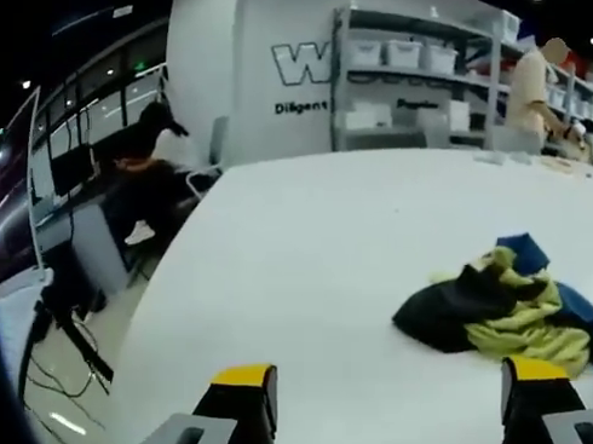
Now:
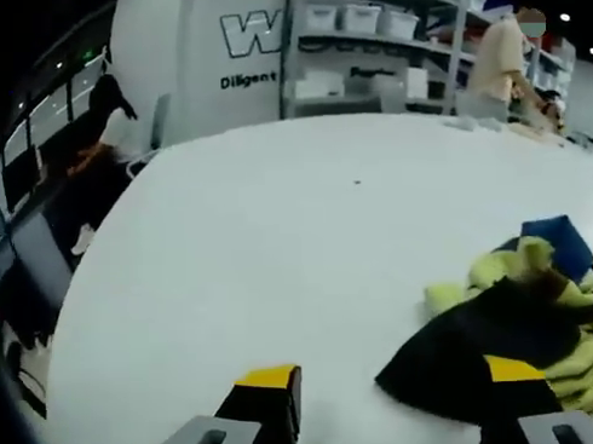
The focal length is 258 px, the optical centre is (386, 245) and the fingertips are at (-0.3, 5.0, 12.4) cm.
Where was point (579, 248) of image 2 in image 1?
[535, 255]
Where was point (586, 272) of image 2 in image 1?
[538, 271]
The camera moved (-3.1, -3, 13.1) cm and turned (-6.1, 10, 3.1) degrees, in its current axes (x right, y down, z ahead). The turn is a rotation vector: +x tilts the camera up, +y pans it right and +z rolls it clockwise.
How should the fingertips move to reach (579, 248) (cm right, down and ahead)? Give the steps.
In image 1: (535, 255)
Lens distortion: too large to triangulate
Depth by eye ≈ 17.3 cm
Right of the camera ≈ 16.2 cm
Down from the camera ≈ 0.3 cm
Offset = (right, down, depth) - fingertips = (16.2, 0.3, 17.3) - (-0.3, 5.0, 12.4) = (16.5, -4.7, 4.9) cm
Between the fingers? no
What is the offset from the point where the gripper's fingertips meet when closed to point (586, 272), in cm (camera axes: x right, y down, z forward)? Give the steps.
In image 1: (538, 271)
Lens distortion: too large to triangulate
Depth by eye ≈ 16.3 cm
Right of the camera ≈ 16.3 cm
Down from the camera ≈ 2.2 cm
Offset = (right, down, depth) - fingertips = (16.3, 2.2, 16.3) - (-0.3, 5.0, 12.4) = (16.6, -2.8, 3.9) cm
Between the fingers? no
